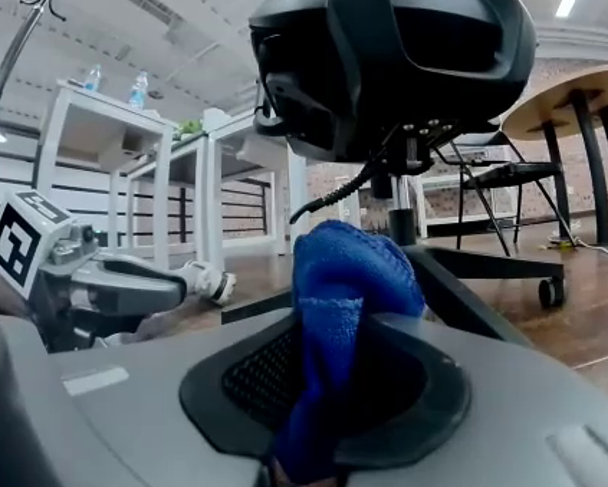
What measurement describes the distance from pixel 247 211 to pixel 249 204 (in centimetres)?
12.7

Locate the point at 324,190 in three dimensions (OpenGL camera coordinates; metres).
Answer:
(0.293, 0.783, -3.137)

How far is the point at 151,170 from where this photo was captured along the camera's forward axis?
140.9 centimetres

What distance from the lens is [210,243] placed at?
3.473 ft

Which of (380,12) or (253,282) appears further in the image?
(253,282)

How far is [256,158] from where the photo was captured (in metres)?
1.127

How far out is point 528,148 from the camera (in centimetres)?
168.8

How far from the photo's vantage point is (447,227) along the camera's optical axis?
2.224 meters

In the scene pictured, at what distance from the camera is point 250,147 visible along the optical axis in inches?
41.12

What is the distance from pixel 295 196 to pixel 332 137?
404 millimetres

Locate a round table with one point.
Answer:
(579, 96)

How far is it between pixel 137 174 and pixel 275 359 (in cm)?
202.9

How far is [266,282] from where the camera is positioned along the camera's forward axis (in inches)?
35.78

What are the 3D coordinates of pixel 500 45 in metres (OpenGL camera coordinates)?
(0.228, 0.220, -0.124)

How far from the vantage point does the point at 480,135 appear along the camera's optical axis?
3.084 ft

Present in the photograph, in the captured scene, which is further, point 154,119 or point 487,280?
point 154,119

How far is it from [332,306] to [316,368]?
3.6cm

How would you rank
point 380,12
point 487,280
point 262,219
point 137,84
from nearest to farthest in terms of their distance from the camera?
point 380,12, point 487,280, point 137,84, point 262,219
